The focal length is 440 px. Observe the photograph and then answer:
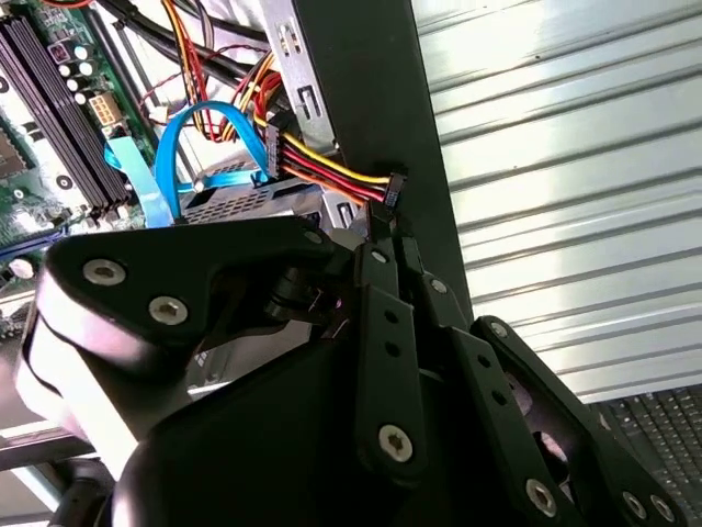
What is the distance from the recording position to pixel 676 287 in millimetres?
403

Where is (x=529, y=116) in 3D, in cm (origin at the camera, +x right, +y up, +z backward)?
(13.5, 10.9, -32.4)

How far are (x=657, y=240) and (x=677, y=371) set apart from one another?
17.4 centimetres

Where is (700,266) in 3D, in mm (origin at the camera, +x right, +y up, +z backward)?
(319, -4, -390)

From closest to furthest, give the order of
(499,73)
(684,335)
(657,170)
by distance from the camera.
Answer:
(499,73) → (657,170) → (684,335)

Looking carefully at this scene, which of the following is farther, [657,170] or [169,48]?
[657,170]

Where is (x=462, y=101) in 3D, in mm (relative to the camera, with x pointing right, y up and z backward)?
(83, 118, -319)

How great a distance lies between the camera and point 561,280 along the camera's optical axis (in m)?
0.403

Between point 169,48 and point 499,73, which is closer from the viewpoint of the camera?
point 169,48

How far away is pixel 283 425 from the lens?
0.222ft

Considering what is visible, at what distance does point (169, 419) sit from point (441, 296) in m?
0.087

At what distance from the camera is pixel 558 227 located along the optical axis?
373mm

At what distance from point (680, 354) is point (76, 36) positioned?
59.9 cm

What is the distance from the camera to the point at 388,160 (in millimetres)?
163

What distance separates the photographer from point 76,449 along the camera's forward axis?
0.837ft

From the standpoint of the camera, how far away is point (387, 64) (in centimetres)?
14.5

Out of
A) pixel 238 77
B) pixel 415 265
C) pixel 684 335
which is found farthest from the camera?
pixel 684 335

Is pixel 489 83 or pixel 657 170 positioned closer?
pixel 489 83

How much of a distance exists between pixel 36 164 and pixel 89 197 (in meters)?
0.045

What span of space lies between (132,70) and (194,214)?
0.139 meters

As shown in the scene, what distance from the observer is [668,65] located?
304 mm

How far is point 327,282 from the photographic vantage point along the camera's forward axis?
11.5 cm

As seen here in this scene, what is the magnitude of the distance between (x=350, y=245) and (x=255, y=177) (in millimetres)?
140
